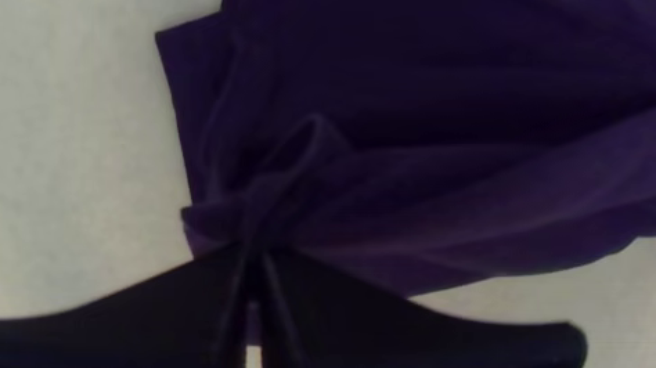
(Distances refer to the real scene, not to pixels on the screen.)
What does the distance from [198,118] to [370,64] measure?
0.079 m

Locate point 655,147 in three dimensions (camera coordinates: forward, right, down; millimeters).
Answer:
(238, 199, -15)

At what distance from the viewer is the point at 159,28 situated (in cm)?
19.2

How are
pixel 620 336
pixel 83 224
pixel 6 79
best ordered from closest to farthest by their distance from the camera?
1. pixel 6 79
2. pixel 83 224
3. pixel 620 336

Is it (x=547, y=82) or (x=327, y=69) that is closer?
(x=327, y=69)

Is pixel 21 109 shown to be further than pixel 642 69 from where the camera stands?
No

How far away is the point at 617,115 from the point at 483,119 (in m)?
0.097

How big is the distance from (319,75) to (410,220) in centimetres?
7.5

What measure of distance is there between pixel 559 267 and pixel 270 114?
206mm

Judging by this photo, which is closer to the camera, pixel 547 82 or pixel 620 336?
pixel 547 82

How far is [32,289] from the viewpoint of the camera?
0.704 feet

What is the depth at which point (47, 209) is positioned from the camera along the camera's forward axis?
0.669 feet

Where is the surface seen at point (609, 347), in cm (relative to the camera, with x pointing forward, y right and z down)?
(34.5, 24.7, 14.6)

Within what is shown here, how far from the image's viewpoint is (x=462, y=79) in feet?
0.674

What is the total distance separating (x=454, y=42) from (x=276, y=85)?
8.3cm

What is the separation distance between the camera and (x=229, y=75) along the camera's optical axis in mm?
186

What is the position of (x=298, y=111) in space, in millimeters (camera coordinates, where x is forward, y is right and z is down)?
(189, -12, -29)

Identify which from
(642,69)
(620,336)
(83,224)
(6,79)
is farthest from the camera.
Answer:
(620,336)

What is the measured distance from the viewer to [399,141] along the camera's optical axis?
206mm

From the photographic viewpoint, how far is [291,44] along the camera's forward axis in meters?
0.189

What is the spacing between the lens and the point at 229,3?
0.192 metres

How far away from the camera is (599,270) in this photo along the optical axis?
12.10 inches

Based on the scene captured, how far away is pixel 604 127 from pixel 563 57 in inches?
1.96
